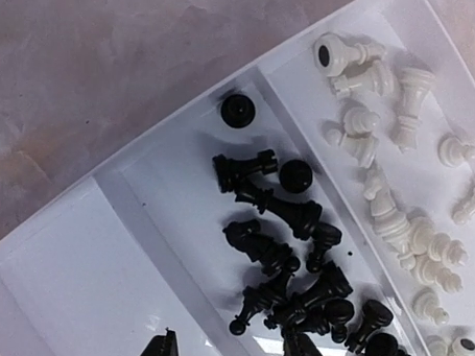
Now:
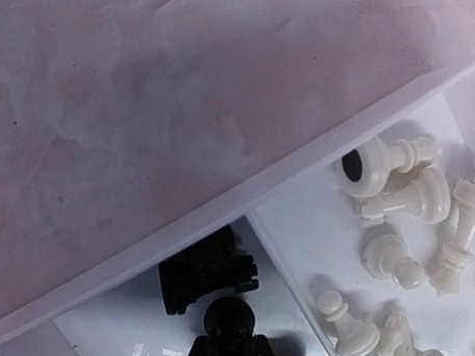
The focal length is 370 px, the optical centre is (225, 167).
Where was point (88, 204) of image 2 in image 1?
[207, 47]
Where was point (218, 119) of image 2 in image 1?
[294, 7]
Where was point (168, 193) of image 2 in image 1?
[261, 45]
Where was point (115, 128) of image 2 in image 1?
[231, 5]
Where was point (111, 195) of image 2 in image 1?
[224, 43]
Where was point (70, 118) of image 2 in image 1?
out of view
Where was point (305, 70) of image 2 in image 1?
out of view
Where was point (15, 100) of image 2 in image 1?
out of view
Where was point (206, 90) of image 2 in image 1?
out of view
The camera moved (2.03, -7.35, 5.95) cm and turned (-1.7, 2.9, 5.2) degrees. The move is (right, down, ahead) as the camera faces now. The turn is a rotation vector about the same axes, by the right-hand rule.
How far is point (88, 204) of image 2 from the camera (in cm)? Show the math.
Same point in image 1: (207, 47)
Lens distortion: too large to triangulate
Depth by eye ≈ 11.1 cm
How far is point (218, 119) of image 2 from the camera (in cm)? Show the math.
Same point in image 1: (294, 7)
Lens distortion: too large to triangulate
Depth by eye ≈ 11.0 cm
